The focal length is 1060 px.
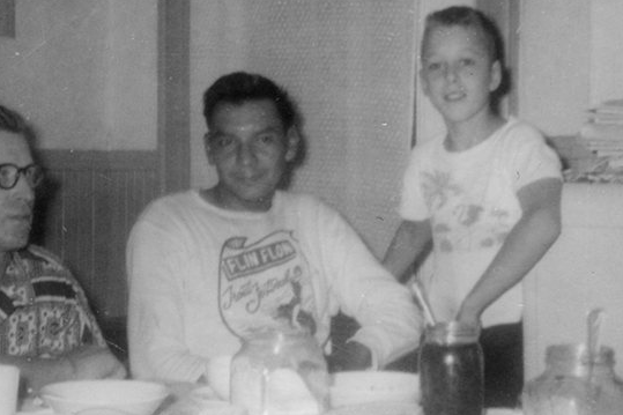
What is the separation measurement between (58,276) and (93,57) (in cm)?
130

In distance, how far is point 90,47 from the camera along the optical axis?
3.56 metres

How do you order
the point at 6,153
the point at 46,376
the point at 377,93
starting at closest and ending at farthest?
1. the point at 46,376
2. the point at 6,153
3. the point at 377,93

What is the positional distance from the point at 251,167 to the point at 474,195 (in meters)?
0.58

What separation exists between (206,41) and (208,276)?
1253 mm

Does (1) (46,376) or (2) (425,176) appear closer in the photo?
(1) (46,376)

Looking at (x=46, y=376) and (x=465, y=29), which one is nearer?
(x=46, y=376)

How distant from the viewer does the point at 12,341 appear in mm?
2337

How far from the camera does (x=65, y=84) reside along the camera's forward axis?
347cm

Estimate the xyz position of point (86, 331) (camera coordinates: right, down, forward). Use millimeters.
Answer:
(-536, 294, 2510)

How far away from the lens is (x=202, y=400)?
157 centimetres

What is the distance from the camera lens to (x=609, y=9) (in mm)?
2769

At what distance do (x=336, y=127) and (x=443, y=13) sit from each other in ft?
2.04

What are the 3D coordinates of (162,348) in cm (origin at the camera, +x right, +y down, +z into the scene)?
(-33, 31, 236)

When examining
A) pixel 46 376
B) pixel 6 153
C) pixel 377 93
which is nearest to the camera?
pixel 46 376

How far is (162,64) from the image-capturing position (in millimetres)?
3607

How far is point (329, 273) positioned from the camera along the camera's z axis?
2.61m

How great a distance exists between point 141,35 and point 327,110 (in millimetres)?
811

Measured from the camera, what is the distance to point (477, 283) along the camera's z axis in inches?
102

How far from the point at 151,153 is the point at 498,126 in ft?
4.61

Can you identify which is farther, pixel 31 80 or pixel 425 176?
pixel 31 80

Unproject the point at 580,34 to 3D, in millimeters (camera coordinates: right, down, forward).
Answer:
(709, -457, 2811)

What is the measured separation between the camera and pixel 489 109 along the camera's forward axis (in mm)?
2869
